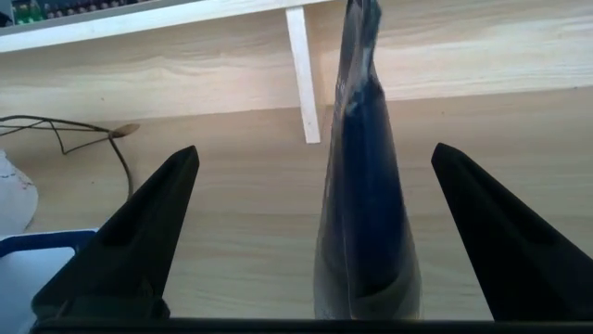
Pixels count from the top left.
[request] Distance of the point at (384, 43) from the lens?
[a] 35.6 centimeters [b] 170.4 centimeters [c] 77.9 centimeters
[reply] a
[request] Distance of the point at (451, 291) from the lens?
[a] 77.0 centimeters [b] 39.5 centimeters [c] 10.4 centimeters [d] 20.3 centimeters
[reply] d
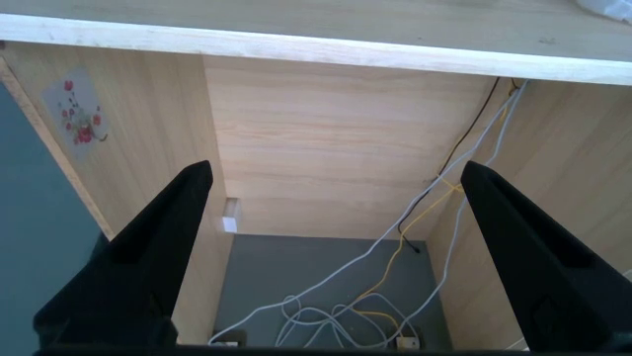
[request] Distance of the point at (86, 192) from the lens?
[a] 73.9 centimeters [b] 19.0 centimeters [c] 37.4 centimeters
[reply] c
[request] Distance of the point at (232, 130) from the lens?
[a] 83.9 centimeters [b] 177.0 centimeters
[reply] a
